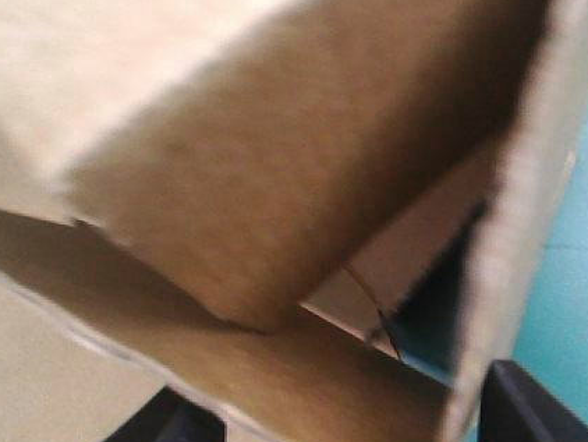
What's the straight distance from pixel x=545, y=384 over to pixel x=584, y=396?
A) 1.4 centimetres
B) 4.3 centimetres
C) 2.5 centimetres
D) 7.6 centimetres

A)

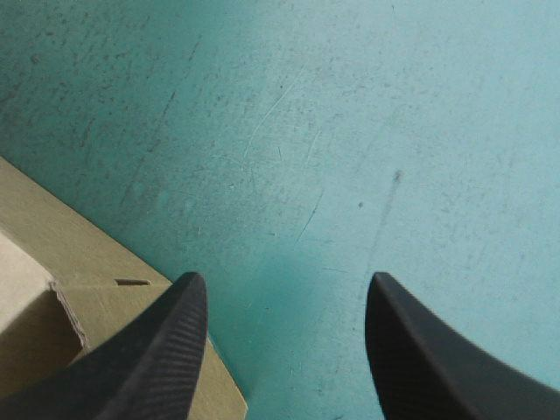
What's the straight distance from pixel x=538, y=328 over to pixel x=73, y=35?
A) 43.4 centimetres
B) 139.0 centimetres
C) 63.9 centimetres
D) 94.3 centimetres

A)

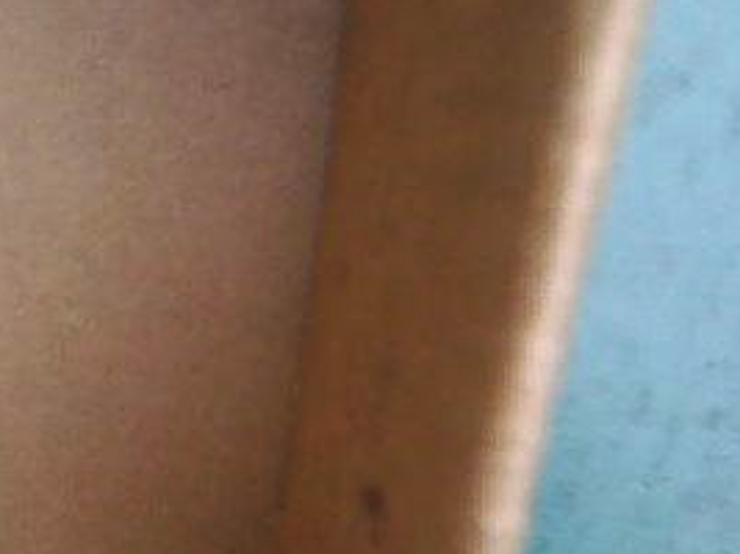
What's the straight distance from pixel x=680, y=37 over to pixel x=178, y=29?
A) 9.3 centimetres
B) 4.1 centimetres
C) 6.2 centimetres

C)

